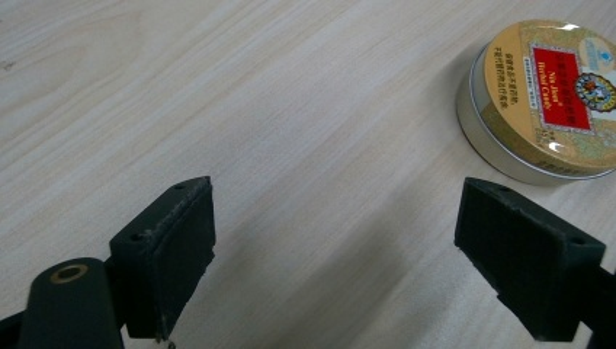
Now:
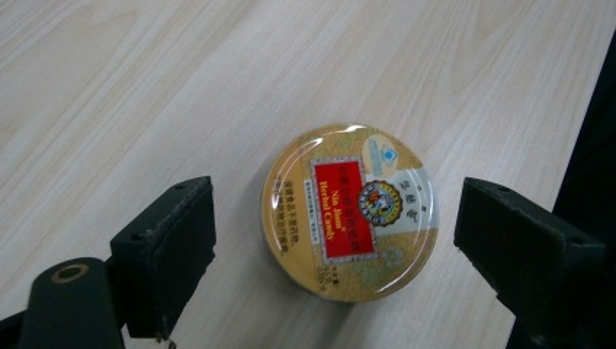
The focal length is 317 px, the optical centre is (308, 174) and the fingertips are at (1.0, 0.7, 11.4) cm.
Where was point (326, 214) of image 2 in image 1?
[543, 88]
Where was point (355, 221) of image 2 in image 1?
[571, 100]
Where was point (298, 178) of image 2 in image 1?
[518, 53]
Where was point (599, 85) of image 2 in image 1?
out of view
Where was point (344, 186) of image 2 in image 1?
[561, 70]
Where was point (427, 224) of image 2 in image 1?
out of view
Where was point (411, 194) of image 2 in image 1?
out of view
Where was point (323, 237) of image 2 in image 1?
[541, 105]
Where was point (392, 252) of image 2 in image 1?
[609, 135]
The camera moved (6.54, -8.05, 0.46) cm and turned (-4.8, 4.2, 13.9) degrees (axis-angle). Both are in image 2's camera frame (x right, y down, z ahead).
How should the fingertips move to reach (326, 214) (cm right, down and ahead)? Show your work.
Match in image 1: (543, 88)
Lens distortion: small
With the camera's turn undone = (543, 88) rotated by (4.8, -4.2, -13.9) degrees = (486, 13)
Disparity in y = 13 − 214 = -201 px
Pixels from centre = 13 − 174 = -161 px
Depth = (focal length × move down − pixels from centre × move ahead) / disparity = (317 × (-8.05) − (-161) × 0.46) / (-201) = (-2551.85 − (-74.06)) / (-201) = -2477.79 / (-201) = 12.3 cm
Right of the camera = (x − centre x) × depth / focal length = (326 − 308) × 12.3 / 317 = 0.7 cm
Down from the camera = (y − centre y) × depth / focal length = (214 − 174) × 12.3 / 317 = 1.6 cm
Offset = (right, down, depth) − fingertips = (0.7, 1.6, 12.3) − (1.0, 0.7, 11.4) = (-0.3, 0.9, 0.9) cm
Is that point where the fingertips would close? maybe
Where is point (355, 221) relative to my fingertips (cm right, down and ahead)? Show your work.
Match in image 1: (571, 100)
Lens distortion: small
With the camera's turn undone = (571, 100) rotated by (4.8, -4.2, -13.9) degrees = (514, 19)
Disparity in y = 19 − 221 = -202 px
Pixels from centre = 19 − 174 = -155 px
Depth = (focal length × move down − pixels from centre × move ahead) / disparity = (317 × (-8.05) − (-155) × 0.46) / (-202) = (-2551.85 − (-71.3)) / (-202) = -2480.55 / (-202) = 12.3 cm
Right of the camera = (x − centre x) × depth / focal length = (355 − 308) × 12.3 / 317 = 1.8 cm
Down from the camera = (y − centre y) × depth / focal length = (221 − 174) × 12.3 / 317 = 1.8 cm
Offset = (right, down, depth) − fingertips = (1.8, 1.8, 12.3) − (1.0, 0.7, 11.4) = (0.8, 1.1, 0.9) cm
Is that point where the fingertips would close? maybe
